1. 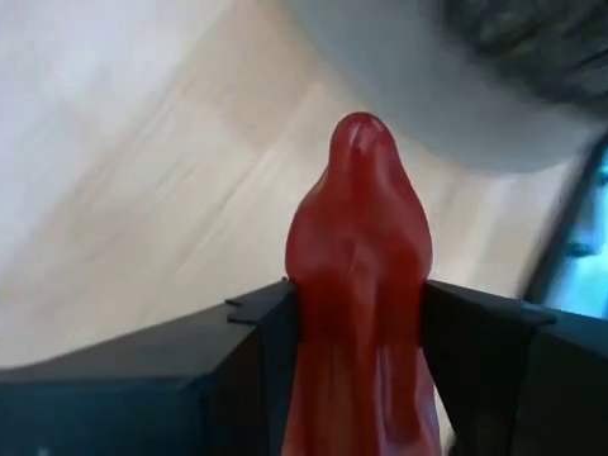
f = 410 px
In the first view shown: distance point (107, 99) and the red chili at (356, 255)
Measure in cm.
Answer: about 11.0cm
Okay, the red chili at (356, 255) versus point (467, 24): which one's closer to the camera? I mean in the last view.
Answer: the red chili at (356, 255)
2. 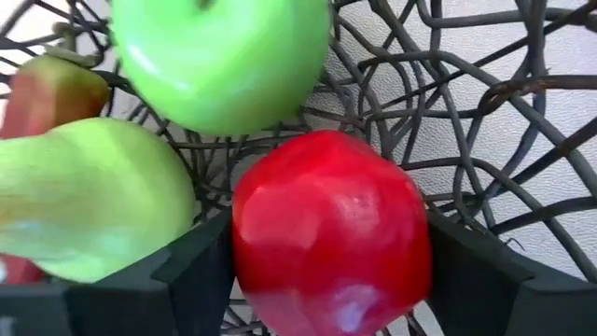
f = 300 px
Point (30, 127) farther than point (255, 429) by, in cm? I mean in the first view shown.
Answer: about 7.6cm
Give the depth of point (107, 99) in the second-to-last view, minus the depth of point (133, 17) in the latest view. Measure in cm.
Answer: 5.0cm
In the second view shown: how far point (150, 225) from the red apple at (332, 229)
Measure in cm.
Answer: about 8.1cm
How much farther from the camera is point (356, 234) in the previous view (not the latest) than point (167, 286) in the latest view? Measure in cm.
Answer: 4.4cm
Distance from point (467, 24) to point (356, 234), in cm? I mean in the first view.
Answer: about 17.2cm
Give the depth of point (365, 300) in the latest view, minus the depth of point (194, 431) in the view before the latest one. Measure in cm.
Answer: 3.6cm
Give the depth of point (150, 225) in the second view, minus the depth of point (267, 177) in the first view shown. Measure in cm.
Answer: -6.0cm
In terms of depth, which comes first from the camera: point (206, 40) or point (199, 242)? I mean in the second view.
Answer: point (199, 242)
